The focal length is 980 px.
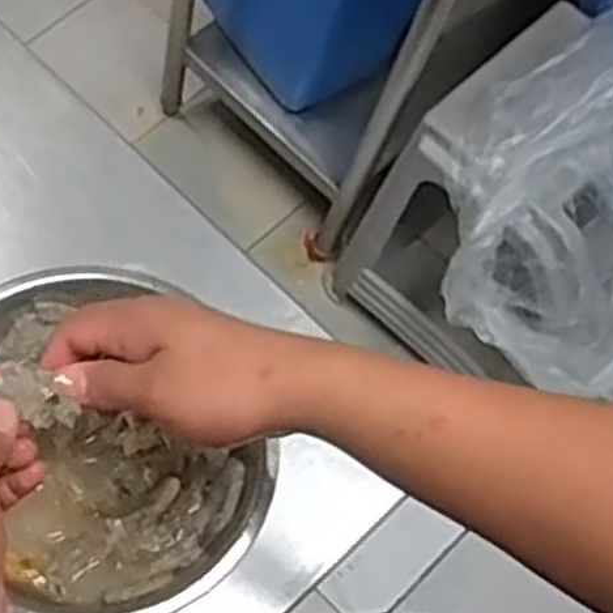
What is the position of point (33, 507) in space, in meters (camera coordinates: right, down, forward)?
(-0.175, 0.129, 0.604)

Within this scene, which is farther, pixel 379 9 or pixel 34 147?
pixel 379 9

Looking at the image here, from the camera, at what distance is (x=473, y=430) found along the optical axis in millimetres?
455

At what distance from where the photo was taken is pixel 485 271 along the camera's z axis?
139.5 cm

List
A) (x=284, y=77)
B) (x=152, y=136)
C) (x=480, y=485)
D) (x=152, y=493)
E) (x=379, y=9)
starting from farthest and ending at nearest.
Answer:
(x=152, y=136), (x=284, y=77), (x=379, y=9), (x=152, y=493), (x=480, y=485)

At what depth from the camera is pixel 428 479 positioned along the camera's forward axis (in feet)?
1.534

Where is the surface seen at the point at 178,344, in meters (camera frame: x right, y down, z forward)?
(-0.062, 0.018, 0.469)

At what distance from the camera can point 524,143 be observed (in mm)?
1356

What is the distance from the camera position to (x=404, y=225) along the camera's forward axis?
181.0 cm

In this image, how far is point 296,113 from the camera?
1.700m

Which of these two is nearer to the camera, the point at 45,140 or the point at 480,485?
the point at 480,485

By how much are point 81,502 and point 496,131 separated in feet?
3.049

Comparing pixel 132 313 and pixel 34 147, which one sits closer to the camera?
pixel 132 313

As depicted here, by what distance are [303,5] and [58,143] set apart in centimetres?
79.9

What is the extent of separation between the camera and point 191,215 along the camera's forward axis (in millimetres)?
793

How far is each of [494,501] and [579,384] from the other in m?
0.996

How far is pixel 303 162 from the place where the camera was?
1.674m

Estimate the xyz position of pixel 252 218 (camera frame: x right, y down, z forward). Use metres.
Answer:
(-0.103, -0.159, 1.835)

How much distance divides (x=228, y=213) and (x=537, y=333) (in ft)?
2.237

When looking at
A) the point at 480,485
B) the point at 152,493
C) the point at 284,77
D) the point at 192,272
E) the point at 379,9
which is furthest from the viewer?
the point at 284,77

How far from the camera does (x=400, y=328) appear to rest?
165.4 centimetres

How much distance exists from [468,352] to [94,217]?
0.913 metres

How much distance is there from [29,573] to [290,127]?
1.202 m
